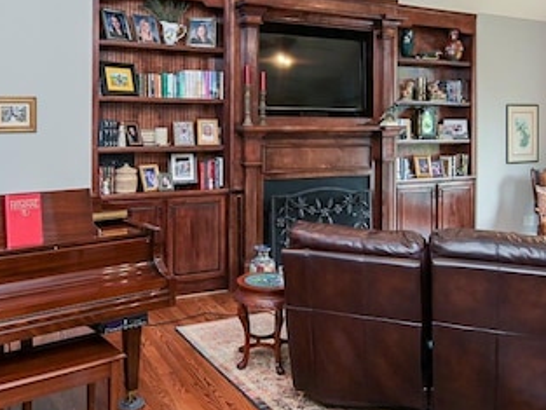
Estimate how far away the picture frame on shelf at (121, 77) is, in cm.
473.4
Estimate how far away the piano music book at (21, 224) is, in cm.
249.8
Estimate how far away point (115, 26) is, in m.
4.707
